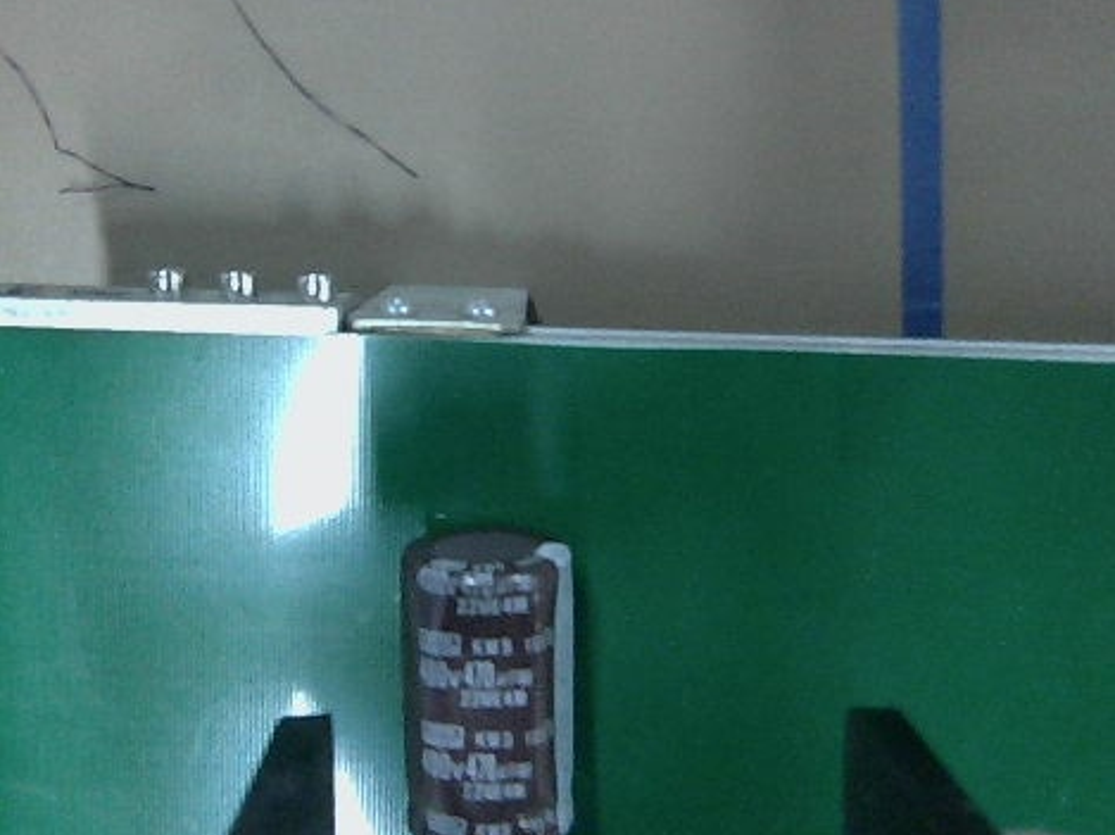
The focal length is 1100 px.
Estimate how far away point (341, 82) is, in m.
0.267
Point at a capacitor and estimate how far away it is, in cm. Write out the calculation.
Position in the image: (488, 655)
Opposite edges: (405, 695), (571, 695)
Apparent span = 571 - 405 = 166 px
Real span: about 3.1 cm
Distance from the camera = focal length * real span / apparent span = 1100 * 3.1 / 166 = 20.5 cm
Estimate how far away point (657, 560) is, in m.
0.210
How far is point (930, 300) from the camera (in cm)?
26.8
